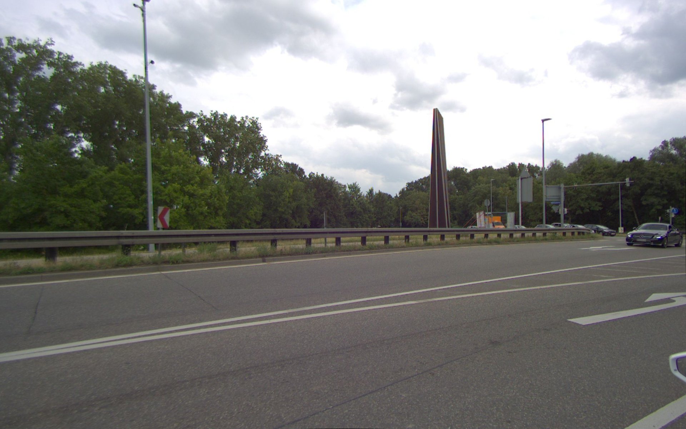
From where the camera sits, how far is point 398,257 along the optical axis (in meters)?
11.2

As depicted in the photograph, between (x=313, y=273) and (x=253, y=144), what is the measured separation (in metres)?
75.1

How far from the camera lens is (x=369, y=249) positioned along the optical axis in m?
12.7

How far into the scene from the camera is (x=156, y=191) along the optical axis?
4534cm

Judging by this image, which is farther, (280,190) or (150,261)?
(280,190)

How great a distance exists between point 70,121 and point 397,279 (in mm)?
63335

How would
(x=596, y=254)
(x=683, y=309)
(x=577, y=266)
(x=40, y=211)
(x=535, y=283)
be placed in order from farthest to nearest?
(x=40, y=211), (x=596, y=254), (x=577, y=266), (x=535, y=283), (x=683, y=309)

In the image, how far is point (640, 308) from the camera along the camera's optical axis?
567 centimetres

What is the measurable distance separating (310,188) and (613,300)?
74499mm

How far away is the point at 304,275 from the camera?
24.6ft

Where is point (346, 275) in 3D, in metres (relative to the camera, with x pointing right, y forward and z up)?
(0.01, 7.63, -1.21)

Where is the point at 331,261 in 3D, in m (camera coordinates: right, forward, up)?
(-0.39, 9.54, -1.16)

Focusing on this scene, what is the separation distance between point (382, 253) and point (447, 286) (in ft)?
17.1

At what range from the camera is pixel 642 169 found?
63.1 metres

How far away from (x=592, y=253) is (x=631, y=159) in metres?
65.3

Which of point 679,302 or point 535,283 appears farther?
point 535,283

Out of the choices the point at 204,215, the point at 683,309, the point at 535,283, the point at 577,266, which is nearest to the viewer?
the point at 683,309

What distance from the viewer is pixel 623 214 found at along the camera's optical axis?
211ft

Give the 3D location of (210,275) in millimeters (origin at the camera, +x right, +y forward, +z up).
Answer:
(-2724, 7082, -1127)

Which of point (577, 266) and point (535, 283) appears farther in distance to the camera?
point (577, 266)

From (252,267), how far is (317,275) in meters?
1.69

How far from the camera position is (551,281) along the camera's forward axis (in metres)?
7.80

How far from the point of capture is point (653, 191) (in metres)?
58.8
